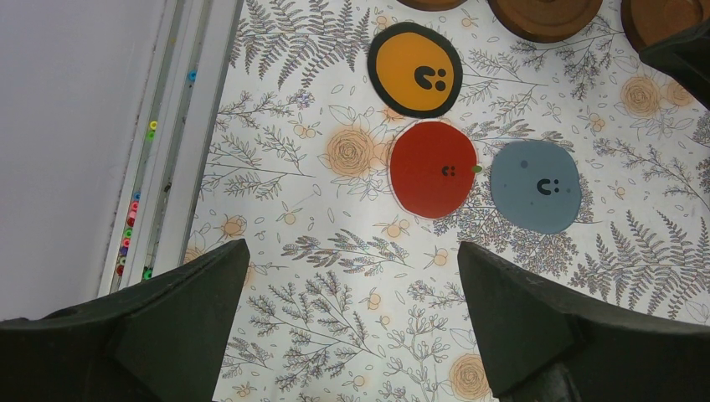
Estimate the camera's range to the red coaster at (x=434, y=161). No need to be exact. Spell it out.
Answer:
thirty-two centimetres
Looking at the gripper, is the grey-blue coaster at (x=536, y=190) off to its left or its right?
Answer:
right
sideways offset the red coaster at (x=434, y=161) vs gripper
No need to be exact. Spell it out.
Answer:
right: seven centimetres
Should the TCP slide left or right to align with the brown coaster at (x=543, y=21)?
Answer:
right
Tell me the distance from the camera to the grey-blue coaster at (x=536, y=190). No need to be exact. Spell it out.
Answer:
thirty-two centimetres
